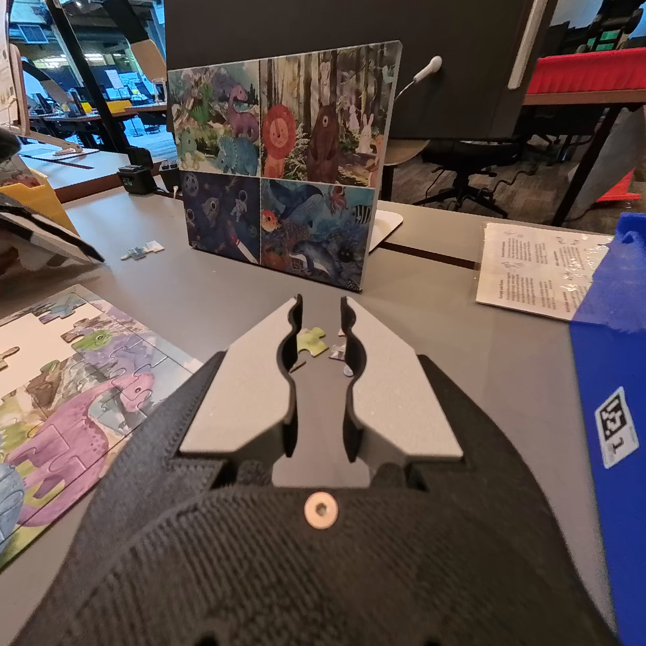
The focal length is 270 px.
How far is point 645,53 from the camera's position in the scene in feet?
2.955

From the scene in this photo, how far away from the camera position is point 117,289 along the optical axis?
366mm

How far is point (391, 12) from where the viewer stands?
246 millimetres

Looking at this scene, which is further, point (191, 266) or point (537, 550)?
point (191, 266)

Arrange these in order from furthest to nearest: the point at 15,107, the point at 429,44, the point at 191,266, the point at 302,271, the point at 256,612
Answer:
1. the point at 15,107
2. the point at 191,266
3. the point at 302,271
4. the point at 429,44
5. the point at 256,612

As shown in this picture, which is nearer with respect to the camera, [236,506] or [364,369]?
[236,506]

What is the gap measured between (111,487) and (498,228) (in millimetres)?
508

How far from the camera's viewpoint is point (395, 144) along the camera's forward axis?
28.1 cm

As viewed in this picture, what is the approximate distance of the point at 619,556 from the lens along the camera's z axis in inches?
5.19

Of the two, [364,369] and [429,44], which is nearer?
[364,369]

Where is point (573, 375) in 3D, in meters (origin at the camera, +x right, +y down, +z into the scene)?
(0.205, 0.043, 0.222)

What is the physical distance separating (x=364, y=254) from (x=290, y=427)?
0.258 metres

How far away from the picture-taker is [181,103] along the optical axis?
35.0 centimetres

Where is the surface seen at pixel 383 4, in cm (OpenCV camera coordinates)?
(5.5, -29.0, 24.7)

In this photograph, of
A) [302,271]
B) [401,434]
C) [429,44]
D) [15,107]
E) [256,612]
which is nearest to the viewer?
[256,612]

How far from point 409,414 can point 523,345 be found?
0.238 m

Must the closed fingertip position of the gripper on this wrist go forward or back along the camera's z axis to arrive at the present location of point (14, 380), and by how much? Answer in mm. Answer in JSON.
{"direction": "forward", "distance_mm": 106}

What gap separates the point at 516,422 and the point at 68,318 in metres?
0.472

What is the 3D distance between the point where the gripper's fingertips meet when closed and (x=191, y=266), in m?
0.322

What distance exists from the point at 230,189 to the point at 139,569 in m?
0.398

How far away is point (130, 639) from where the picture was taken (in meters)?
0.037

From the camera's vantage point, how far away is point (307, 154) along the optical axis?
0.294m

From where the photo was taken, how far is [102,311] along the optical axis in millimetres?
331

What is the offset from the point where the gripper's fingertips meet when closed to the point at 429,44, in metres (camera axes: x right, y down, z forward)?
(0.095, -0.233, 0.088)

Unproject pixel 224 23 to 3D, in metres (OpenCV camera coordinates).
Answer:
(-0.119, -0.362, 0.327)

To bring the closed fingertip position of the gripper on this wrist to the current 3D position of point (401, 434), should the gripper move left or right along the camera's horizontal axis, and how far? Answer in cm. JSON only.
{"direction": "right", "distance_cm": 2.0}

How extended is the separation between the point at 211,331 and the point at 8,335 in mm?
239
